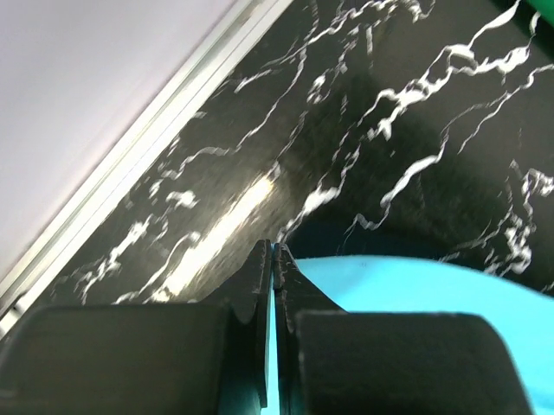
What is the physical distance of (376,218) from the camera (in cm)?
24.5

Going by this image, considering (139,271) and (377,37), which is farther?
(139,271)

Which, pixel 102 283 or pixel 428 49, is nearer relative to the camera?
pixel 428 49

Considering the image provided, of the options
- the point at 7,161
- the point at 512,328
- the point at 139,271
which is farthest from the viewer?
the point at 139,271

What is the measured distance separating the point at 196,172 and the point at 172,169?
0.019m

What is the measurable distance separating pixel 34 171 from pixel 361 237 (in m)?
0.247

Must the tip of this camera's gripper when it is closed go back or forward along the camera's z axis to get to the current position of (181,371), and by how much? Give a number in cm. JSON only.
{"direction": "back", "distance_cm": 11.0}

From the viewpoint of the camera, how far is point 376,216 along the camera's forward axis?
0.245m

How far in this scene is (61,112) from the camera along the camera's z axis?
226mm

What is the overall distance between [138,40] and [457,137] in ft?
0.759

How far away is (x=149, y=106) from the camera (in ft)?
0.847

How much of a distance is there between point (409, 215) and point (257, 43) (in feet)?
0.548

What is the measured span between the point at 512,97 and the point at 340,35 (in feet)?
0.415

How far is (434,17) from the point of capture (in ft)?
0.762

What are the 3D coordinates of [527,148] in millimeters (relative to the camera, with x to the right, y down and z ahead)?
(173, -43, 231)

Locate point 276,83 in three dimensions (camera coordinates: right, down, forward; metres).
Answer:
(-0.001, -0.093, 0.246)

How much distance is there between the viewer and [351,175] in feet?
0.803

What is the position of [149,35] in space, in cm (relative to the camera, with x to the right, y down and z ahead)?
(-9.0, -12.3, 23.3)

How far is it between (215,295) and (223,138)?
0.180 meters

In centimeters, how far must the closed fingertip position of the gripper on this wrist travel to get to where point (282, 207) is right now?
10.5

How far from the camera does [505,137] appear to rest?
0.232m

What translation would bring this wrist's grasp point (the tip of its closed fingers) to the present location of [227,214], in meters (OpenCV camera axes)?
(-0.037, -0.016, 0.107)

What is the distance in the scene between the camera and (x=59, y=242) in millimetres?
278

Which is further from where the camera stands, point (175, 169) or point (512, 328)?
point (175, 169)

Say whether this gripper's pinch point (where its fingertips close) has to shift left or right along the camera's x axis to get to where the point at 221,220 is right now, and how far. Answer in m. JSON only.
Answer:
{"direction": "left", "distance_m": 0.042}

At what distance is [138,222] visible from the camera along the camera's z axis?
26.4 cm

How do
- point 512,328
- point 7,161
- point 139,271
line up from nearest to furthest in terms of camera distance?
1. point 512,328
2. point 7,161
3. point 139,271
